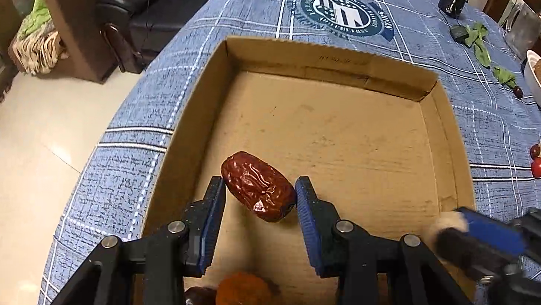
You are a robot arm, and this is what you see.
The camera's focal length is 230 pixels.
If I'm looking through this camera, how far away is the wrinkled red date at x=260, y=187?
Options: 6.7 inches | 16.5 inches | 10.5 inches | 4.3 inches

4.3 inches

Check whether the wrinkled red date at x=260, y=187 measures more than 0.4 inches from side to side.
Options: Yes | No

Yes

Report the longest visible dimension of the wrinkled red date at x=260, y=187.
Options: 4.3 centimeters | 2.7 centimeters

4.3 centimeters

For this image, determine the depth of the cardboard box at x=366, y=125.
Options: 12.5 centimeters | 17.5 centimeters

17.5 centimeters

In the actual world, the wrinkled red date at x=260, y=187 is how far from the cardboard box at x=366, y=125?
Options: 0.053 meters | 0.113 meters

0.113 meters

